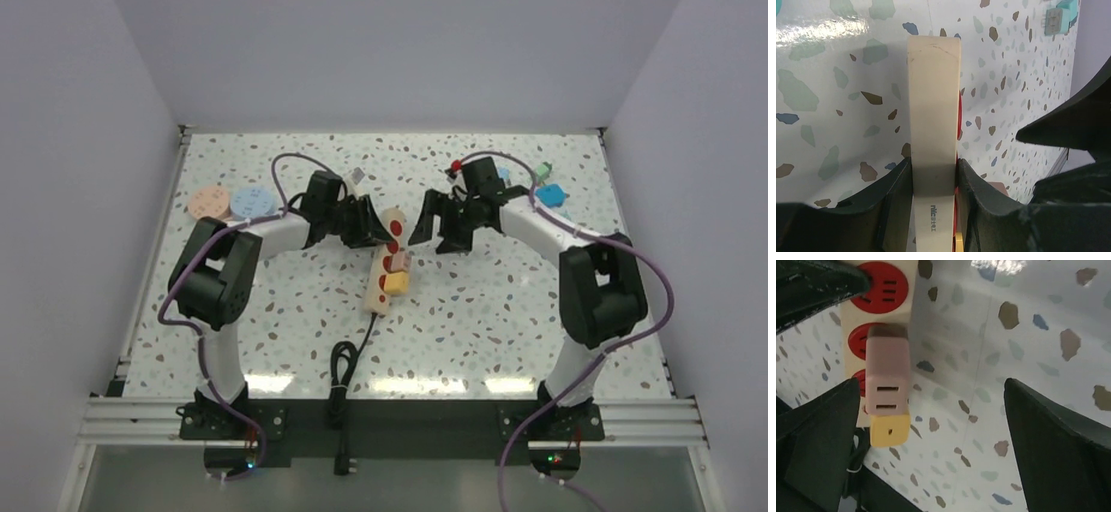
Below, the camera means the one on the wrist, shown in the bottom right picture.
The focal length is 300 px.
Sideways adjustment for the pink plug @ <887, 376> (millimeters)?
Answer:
25 mm to the left.
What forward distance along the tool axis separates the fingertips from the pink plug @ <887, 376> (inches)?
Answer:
0.6 in.
